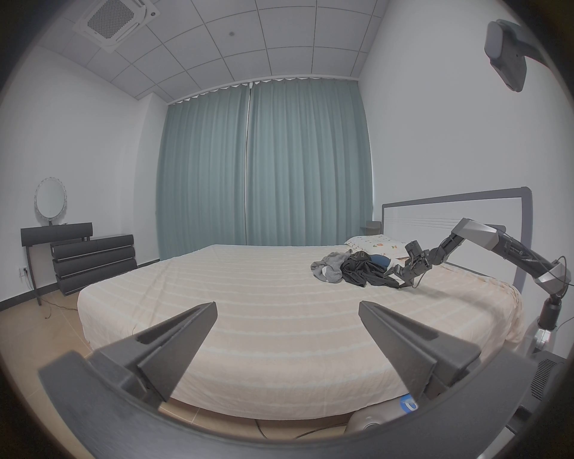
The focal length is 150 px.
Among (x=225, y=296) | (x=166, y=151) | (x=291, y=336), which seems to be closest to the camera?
(x=291, y=336)

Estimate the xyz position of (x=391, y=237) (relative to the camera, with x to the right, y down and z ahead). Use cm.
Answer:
(107.4, 8.2, 139.5)

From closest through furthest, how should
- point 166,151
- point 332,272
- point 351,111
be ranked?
point 332,272 < point 351,111 < point 166,151

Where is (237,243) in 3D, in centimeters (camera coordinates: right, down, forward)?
(-66.3, 20.4, 205.7)

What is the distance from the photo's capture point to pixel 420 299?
1.458 ft

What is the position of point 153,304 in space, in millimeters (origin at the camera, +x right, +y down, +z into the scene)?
(-499, 282, 433)

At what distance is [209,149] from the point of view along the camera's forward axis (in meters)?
1.986

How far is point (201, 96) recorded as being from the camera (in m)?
1.930

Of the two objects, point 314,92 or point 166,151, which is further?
point 166,151

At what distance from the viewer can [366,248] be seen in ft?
3.806

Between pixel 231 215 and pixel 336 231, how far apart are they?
1.411m

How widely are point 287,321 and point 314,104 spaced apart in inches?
99.37

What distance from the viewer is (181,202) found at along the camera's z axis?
6.836 ft

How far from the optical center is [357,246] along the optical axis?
134.9cm

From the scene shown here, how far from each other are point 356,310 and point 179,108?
3583 millimetres

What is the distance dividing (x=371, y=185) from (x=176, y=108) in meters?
3.500

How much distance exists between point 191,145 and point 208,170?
1.897ft

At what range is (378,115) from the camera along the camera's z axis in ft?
4.742

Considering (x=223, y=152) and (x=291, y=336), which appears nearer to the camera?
(x=291, y=336)

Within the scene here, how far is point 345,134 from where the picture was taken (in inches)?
72.45

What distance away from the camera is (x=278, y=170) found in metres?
1.944

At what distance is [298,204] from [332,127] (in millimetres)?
1188
